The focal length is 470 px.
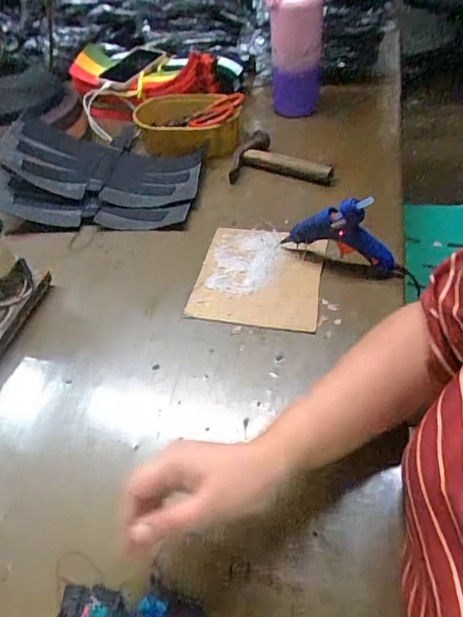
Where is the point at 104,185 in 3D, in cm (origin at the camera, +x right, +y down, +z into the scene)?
(-19.9, -19.4, 74.4)

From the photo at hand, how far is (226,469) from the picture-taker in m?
0.340

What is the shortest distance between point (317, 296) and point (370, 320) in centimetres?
7.0

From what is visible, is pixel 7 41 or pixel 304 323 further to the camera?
pixel 7 41

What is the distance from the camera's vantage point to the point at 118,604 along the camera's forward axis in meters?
0.364

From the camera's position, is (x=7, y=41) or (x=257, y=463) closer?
(x=257, y=463)

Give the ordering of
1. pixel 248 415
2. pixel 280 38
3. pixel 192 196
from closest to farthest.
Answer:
1. pixel 248 415
2. pixel 192 196
3. pixel 280 38

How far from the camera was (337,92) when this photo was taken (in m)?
0.982

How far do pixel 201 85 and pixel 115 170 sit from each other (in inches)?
11.71

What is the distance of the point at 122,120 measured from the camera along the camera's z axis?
0.949 metres

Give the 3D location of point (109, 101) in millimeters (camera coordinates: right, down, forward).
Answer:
(-236, -399, 911)

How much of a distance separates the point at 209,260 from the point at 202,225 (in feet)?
0.303

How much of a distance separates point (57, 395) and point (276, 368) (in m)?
0.242

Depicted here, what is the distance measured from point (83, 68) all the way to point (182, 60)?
0.197 meters

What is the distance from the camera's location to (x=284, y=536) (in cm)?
39.8

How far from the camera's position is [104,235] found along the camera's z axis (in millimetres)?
693

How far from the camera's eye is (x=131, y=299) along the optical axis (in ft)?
1.976

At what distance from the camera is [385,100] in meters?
1.110

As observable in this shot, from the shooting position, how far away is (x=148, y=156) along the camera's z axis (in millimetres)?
796

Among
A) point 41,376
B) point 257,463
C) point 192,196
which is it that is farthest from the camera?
point 192,196

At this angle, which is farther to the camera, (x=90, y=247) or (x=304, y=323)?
(x=90, y=247)

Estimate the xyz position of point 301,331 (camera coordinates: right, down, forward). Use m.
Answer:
(0.082, 0.027, 0.550)

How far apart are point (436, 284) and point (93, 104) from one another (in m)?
0.782
